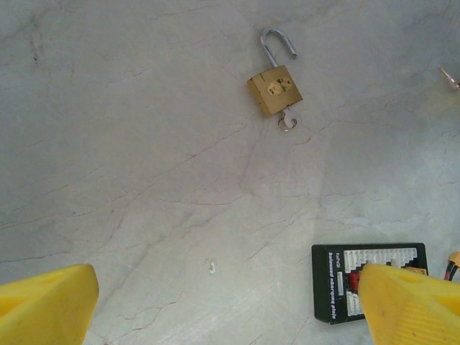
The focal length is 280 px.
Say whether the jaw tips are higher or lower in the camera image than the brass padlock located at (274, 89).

Lower.

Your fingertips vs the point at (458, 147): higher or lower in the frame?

Lower.

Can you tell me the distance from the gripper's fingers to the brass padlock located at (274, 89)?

~8.1 inches.

